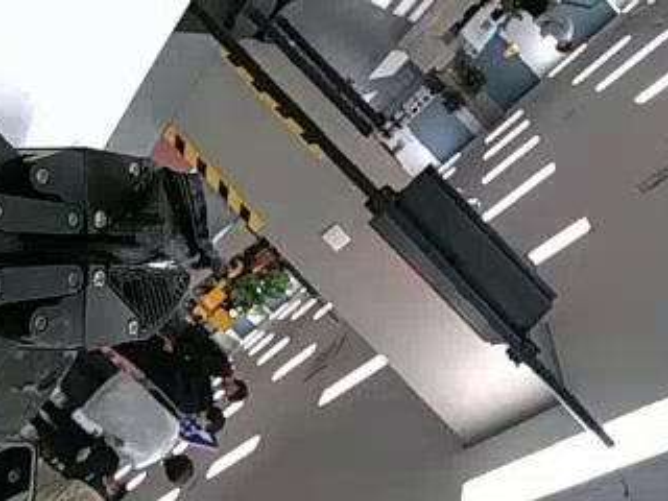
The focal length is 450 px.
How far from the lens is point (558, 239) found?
417.6cm

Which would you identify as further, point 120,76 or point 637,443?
point 637,443

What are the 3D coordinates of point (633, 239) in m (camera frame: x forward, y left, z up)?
(3.266, -2.171, 0.084)

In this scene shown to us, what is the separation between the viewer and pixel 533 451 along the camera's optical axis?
236.5 centimetres

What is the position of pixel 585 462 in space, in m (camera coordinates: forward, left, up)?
(2.071, -1.156, -0.976)

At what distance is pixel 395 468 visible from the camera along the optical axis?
10.412 feet

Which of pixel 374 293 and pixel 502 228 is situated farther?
pixel 502 228

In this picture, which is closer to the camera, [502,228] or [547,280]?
[547,280]

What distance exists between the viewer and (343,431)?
4.298 meters

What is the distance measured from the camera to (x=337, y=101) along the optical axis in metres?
2.299

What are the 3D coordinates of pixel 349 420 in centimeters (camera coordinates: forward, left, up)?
(438.5, -15.1, -165.4)

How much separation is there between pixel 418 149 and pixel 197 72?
1000.0cm

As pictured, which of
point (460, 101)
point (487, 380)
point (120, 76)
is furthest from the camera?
point (460, 101)

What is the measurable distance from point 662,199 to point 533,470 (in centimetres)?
240.0

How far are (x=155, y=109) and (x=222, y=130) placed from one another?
36.0 cm

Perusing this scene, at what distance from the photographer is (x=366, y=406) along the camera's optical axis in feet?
14.353

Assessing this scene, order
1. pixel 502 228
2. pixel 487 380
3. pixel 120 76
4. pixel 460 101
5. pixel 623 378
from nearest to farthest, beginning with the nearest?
pixel 120 76 < pixel 623 378 < pixel 487 380 < pixel 502 228 < pixel 460 101

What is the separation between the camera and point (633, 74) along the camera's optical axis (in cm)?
678.2

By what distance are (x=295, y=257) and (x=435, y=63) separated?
16.854ft

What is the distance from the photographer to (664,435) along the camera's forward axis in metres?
1.891

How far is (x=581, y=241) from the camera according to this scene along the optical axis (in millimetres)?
3818

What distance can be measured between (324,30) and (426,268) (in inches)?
94.80

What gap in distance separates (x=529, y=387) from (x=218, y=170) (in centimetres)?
216.0
